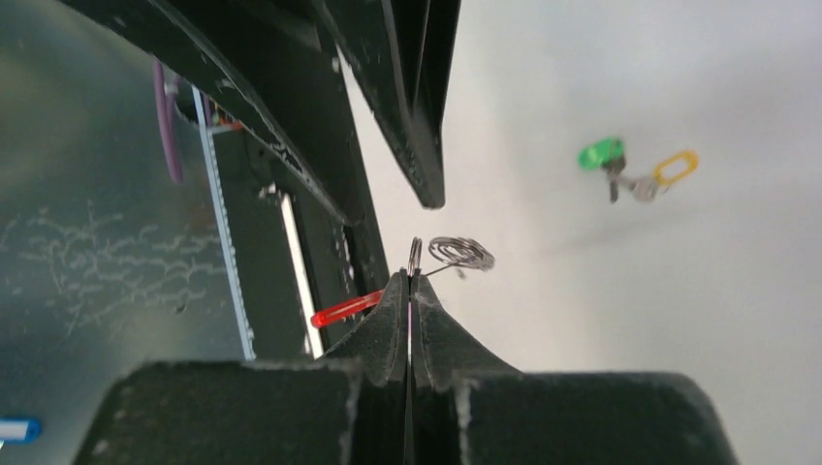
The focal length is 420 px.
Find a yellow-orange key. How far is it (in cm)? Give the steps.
Pixel: (686, 155)
Edges: (656, 179), (696, 156)
Apparent size = √((696 - 656)² + (179 - 156)²) = 46 px
Physical size ≈ 4.9 cm
Distance = focal length · physical size / apparent size = 420 · 4.9 / 46 = 44.7 cm
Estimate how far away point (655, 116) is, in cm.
43.6
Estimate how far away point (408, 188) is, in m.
0.440
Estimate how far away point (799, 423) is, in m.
0.404
